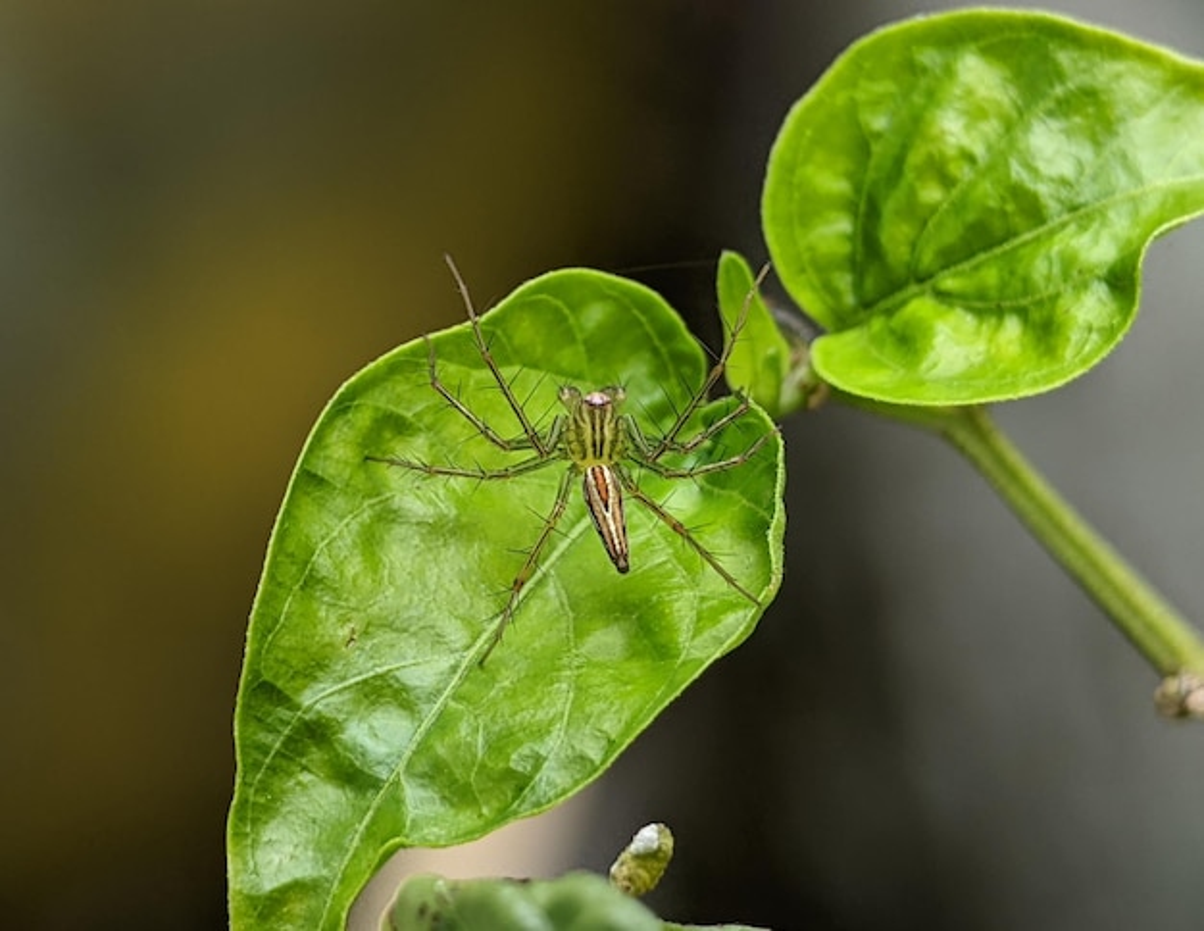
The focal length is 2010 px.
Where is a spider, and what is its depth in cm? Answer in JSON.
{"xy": [589, 456], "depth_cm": 9.4}
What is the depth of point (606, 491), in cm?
9.3
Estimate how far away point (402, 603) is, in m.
0.088
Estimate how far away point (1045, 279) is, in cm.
9.1
